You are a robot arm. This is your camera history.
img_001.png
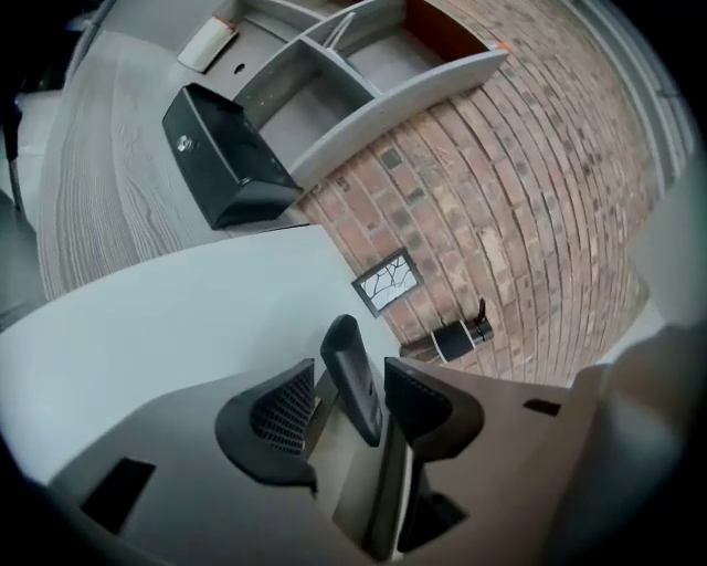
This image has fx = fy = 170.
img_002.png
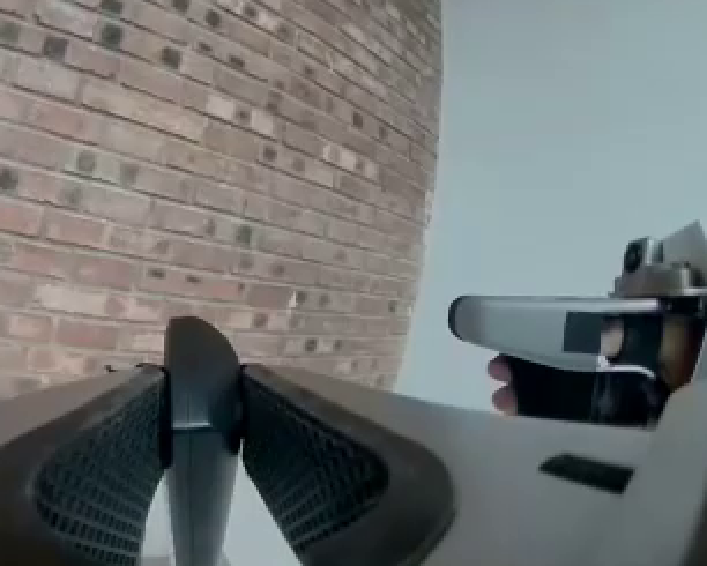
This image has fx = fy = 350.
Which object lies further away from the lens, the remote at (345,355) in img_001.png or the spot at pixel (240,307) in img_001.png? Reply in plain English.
The spot at pixel (240,307) in img_001.png is more distant.
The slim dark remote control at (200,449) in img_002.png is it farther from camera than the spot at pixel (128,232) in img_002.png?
No.
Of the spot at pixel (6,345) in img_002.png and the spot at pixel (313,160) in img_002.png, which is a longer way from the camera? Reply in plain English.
Probably the spot at pixel (313,160) in img_002.png.
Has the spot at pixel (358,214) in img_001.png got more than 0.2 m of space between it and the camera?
Yes.
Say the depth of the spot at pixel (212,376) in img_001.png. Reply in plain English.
The camera is 0.093 m from the spot at pixel (212,376) in img_001.png.
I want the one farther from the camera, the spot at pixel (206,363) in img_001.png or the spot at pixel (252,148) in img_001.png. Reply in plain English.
The spot at pixel (252,148) in img_001.png is deeper.
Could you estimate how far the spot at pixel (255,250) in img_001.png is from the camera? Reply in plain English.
The depth is 0.191 m.
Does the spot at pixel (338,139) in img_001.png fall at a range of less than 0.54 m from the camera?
Yes.
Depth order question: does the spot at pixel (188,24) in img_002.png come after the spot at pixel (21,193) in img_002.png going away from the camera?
Yes.
